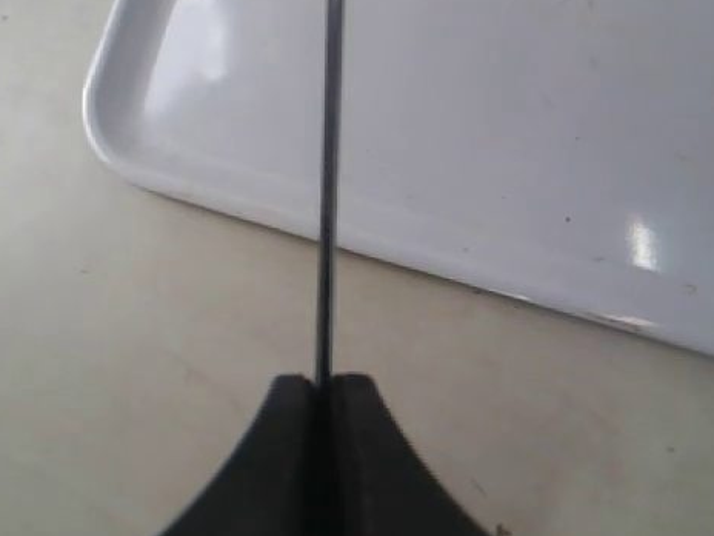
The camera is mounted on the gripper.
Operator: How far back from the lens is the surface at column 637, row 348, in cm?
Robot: 23.9 cm.
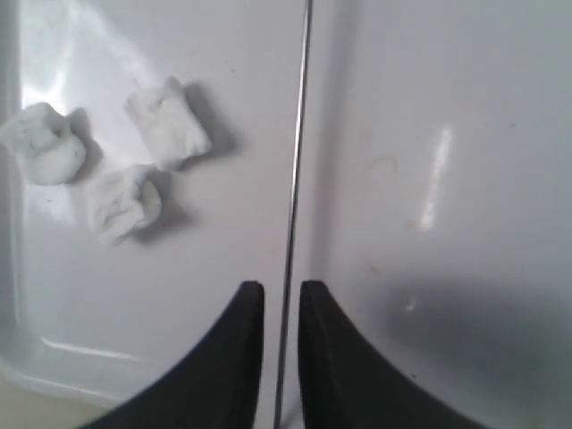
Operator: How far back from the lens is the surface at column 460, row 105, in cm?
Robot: 13.9 cm.
